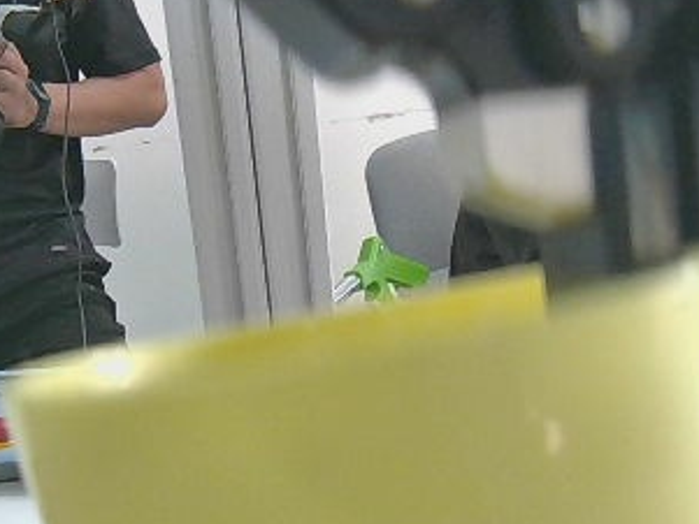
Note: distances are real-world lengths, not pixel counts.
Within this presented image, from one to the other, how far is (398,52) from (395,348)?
41 millimetres

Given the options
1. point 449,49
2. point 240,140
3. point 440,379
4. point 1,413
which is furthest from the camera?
point 1,413

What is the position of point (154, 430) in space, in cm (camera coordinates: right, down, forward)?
(-1.7, 1.5, 9.4)

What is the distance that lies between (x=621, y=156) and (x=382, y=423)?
0.159 ft

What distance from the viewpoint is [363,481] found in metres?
0.095

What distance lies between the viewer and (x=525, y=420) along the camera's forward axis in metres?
0.096

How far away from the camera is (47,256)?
142.7cm

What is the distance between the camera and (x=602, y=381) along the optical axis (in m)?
0.097

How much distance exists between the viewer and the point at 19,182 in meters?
1.417

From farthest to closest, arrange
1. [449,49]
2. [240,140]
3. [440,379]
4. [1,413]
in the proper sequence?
[1,413], [240,140], [449,49], [440,379]

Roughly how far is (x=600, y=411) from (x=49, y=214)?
1.424 metres

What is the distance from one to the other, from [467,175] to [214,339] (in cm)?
3.5

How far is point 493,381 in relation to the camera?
94mm

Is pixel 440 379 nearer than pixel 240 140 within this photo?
Yes

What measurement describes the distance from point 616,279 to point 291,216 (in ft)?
1.201

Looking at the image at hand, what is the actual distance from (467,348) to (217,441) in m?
0.023

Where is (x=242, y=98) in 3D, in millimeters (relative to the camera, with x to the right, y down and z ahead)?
(-47, -71, 474)

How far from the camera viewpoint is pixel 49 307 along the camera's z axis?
1.399 m

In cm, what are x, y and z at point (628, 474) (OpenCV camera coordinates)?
(2.6, 2.0, 10.0)

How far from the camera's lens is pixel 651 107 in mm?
124

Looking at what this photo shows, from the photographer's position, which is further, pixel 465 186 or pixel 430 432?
pixel 465 186

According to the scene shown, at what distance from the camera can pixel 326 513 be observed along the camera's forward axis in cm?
9.6
